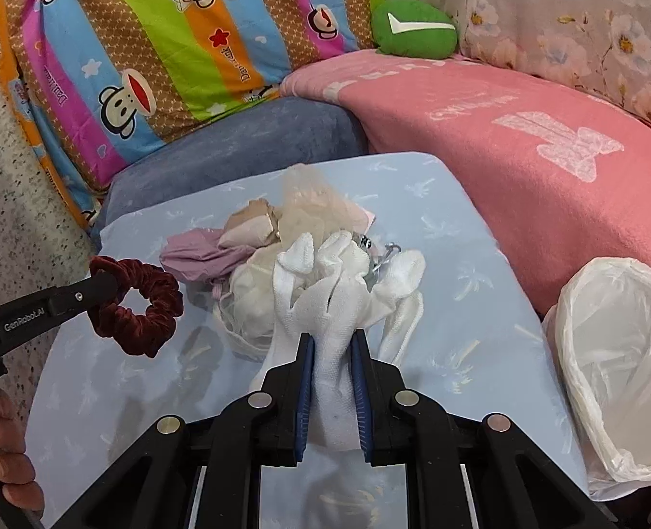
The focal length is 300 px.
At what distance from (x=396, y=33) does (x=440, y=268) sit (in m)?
1.111

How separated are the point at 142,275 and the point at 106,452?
0.211 m

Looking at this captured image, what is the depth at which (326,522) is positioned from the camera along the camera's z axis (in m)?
0.151

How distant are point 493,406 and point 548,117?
57.6 cm

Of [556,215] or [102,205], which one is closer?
[556,215]

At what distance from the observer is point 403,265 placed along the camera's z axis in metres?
0.138

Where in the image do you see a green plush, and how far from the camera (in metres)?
(413, 27), 0.857 metres

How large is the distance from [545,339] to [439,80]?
2.336 feet

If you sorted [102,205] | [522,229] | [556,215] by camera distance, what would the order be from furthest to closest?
[102,205] → [522,229] → [556,215]

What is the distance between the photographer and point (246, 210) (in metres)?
0.344

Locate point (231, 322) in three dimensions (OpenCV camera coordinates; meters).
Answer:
(-0.085, 0.052, 0.258)

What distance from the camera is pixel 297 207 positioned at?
292 mm

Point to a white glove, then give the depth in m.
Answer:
(341,285), 0.115 m

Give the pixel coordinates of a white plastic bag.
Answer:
(635, 381)

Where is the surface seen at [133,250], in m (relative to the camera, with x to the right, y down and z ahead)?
(-0.336, -0.026, 0.447)

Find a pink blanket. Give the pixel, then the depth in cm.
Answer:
(524, 150), 34.5 cm

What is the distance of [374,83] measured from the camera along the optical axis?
0.670 meters

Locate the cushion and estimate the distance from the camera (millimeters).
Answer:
(452, 294), 267 millimeters

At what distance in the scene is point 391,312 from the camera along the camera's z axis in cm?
12.2

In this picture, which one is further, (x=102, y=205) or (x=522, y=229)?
(x=102, y=205)

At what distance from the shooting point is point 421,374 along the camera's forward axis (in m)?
0.220

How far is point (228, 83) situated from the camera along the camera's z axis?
830mm
